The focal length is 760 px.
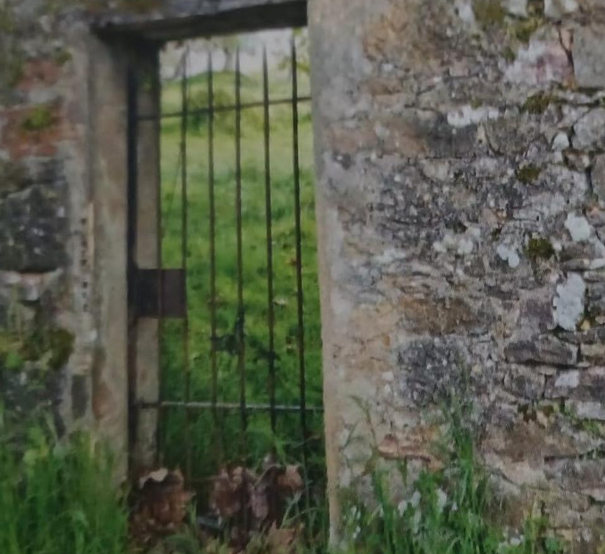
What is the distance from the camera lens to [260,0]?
298cm

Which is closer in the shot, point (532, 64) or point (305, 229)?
point (532, 64)

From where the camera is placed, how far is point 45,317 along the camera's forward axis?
10.6 feet

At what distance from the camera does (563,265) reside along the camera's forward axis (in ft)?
8.71

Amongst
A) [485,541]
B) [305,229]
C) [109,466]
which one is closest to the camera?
[485,541]

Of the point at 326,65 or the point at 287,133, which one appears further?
the point at 287,133

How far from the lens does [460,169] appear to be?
108 inches

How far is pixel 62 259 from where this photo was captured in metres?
3.20

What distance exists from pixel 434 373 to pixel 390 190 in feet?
2.26

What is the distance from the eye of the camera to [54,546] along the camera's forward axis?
2.95 meters

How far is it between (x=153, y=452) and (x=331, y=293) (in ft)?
4.01

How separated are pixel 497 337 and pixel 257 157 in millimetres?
2550

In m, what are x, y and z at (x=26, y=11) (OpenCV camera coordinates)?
(-1.18, -1.14, 3.28)

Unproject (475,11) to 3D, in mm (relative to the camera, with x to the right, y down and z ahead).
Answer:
(631, -968, 2755)

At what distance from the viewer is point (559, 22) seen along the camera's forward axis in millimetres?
2694

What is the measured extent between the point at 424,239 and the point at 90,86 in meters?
1.58

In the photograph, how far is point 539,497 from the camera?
104 inches

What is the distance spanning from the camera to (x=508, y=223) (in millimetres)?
2707

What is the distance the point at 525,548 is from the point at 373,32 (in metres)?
1.93

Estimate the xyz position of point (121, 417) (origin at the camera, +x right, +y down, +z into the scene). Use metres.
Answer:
(-0.79, 0.61, 3.35)

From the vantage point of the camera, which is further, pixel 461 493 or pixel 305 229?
pixel 305 229

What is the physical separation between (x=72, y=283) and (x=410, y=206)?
144cm

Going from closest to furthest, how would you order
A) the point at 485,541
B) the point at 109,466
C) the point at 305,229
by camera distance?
the point at 485,541
the point at 109,466
the point at 305,229
